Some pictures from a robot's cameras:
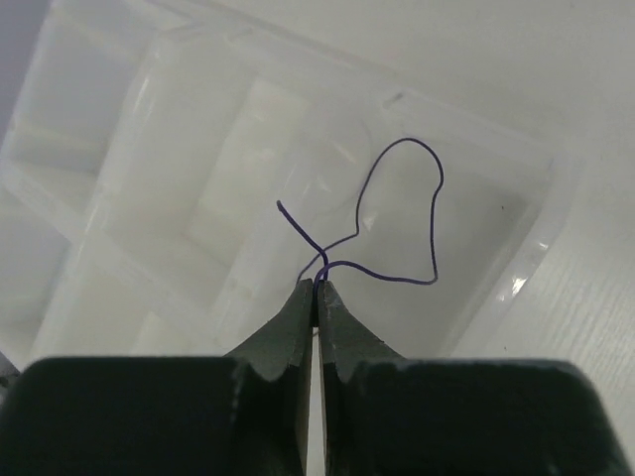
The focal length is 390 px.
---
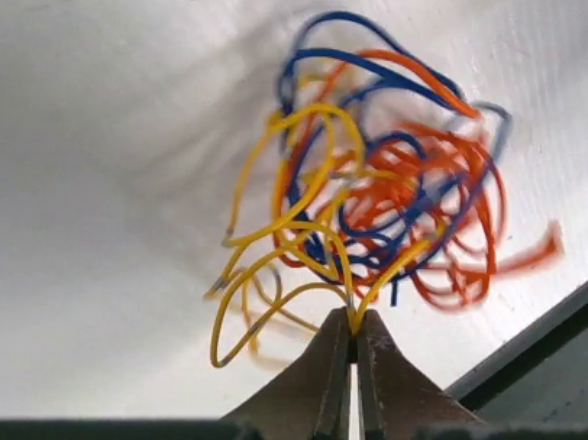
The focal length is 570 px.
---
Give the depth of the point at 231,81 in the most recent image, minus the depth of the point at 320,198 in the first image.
-7.9 cm
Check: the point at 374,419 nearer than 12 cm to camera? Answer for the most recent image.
Yes
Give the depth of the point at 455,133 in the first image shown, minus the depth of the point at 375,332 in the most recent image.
8.8 cm
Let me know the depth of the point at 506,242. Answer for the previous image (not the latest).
23.2 cm
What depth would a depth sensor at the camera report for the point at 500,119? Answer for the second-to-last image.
23.7 cm
